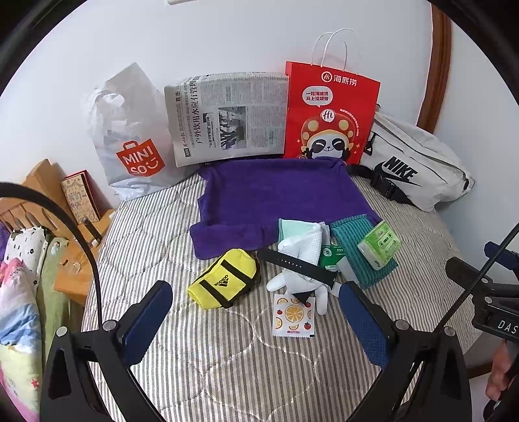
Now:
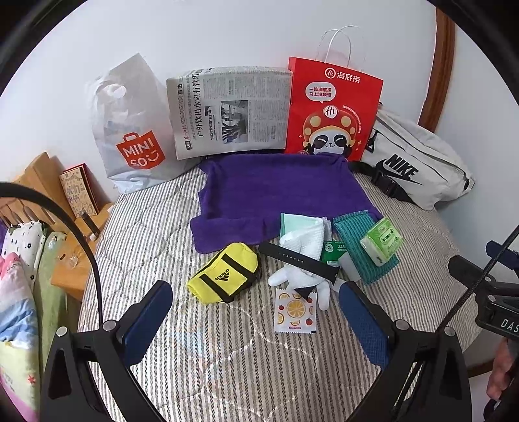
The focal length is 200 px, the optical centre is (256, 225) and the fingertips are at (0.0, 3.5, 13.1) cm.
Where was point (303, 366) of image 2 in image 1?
[301, 369]
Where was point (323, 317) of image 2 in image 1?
[321, 321]
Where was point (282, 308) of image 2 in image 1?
[280, 313]
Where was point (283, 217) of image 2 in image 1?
[281, 223]
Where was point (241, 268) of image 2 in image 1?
[240, 273]
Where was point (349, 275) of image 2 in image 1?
[347, 279]
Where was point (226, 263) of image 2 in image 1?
[225, 268]
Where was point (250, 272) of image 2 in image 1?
[249, 277]
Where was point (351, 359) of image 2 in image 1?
[349, 363]
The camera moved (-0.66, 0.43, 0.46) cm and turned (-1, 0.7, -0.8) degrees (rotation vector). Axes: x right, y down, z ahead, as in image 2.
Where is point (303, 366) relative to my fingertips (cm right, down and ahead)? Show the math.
Match in image 1: (301, 369)
Lens distortion: too large to triangulate
Depth ≈ 21.6 cm
Right of the camera ≈ 6.3 cm
Down from the camera ≈ 19.1 cm
From the fingertips = (right, down, depth) − fingertips = (6.3, 19.1, 21.6) − (0.0, 3.5, 13.1) = (6.3, 15.6, 8.5) cm
Between the fingers? no
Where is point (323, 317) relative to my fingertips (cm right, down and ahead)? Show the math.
Match in image 1: (321, 321)
Lens distortion: too large to triangulate
Depth ≈ 26.1 cm
Right of the camera ≈ 9.9 cm
Down from the camera ≈ 13.6 cm
From the fingertips = (right, down, depth) − fingertips = (9.9, 13.6, 26.1) − (0.0, 3.5, 13.1) = (9.9, 10.1, 13.0) cm
Between the fingers? no
